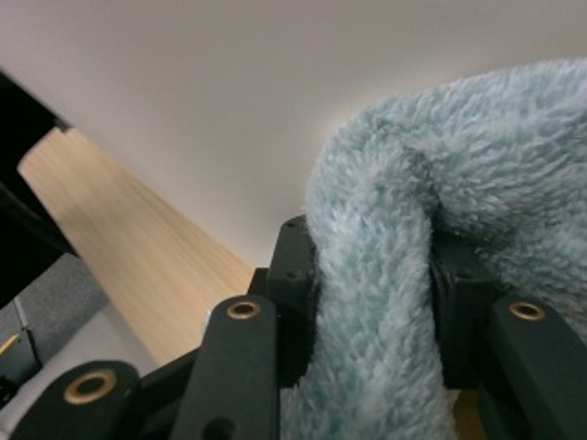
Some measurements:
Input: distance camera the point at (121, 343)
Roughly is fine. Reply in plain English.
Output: It's 270 millimeters away.
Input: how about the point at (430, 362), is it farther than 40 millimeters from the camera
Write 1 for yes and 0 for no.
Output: 1
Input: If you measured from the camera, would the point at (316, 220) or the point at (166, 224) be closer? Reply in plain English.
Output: The point at (316, 220), I think.
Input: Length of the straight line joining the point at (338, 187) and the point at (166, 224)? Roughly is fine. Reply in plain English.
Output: Estimated: 193 millimeters.
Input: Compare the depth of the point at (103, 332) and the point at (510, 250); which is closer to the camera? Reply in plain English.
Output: The nearer one is the point at (510, 250).
